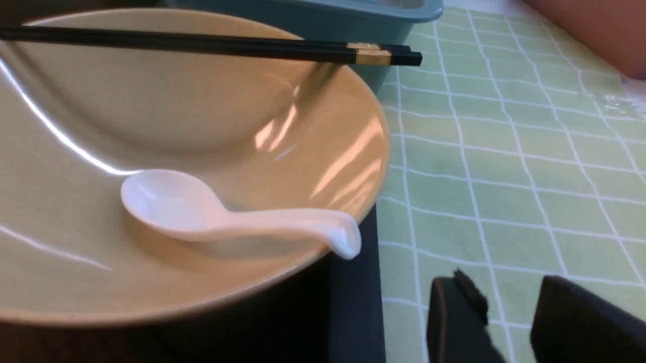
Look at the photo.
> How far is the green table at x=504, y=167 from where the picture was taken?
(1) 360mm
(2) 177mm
(1)
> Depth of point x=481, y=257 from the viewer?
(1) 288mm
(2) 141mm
(1)
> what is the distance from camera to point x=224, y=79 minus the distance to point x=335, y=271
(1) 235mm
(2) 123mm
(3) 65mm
(3)
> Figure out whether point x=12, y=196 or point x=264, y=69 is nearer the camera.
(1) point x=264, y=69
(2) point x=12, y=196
(2)
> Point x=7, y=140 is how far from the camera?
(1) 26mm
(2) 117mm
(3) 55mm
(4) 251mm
(4)
